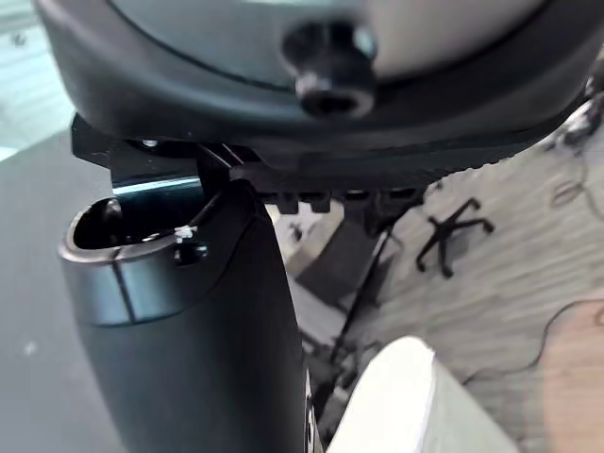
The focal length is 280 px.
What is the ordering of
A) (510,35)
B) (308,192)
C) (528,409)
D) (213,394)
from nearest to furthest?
(510,35)
(213,394)
(308,192)
(528,409)

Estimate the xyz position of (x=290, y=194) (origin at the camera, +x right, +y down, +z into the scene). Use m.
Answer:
(-0.006, -0.012, 0.099)

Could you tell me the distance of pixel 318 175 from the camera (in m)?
0.078

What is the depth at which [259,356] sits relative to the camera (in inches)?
2.85

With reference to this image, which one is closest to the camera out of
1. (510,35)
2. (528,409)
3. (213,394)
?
(510,35)

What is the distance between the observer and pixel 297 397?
85 mm

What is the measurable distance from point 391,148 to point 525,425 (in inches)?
46.85

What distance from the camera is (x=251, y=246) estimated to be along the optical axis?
0.238 feet

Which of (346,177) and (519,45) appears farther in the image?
(346,177)

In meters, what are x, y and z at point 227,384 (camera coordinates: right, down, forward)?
(-0.019, 0.036, 0.066)

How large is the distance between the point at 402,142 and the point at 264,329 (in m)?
0.056

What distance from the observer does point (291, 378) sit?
0.082 m

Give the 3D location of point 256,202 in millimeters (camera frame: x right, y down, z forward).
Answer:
(-14, -8, 78)

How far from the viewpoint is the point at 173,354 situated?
6.0 cm

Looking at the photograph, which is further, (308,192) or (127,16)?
(308,192)

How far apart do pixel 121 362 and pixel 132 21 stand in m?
0.065

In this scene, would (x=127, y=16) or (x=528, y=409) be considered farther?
(x=528, y=409)

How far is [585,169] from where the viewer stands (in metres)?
1.107

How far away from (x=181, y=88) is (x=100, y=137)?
2.9 cm

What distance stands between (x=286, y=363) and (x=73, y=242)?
6.0 cm

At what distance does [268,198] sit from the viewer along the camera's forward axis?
0.325 ft

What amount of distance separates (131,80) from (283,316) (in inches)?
2.59

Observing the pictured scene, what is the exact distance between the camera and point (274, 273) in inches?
3.16
